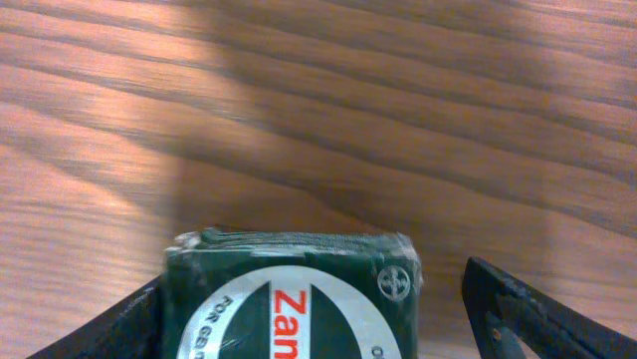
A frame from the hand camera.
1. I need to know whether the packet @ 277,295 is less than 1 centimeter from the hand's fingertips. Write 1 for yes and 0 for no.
0
